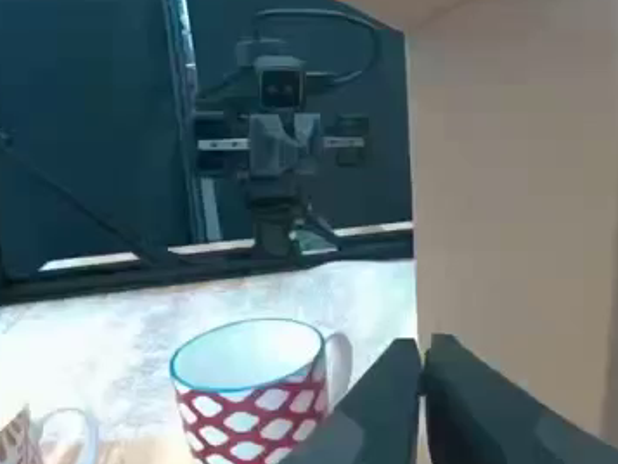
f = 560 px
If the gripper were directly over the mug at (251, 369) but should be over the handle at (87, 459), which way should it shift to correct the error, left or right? left
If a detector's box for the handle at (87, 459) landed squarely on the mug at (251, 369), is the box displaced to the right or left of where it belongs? right
